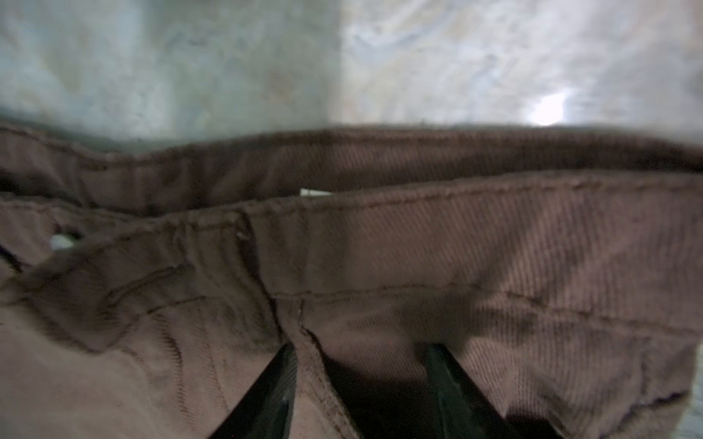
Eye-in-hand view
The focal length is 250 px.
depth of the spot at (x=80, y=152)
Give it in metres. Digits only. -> 0.084
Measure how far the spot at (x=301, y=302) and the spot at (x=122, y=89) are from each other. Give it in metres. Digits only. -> 0.084
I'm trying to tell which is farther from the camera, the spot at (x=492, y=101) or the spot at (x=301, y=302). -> spot at (x=301, y=302)
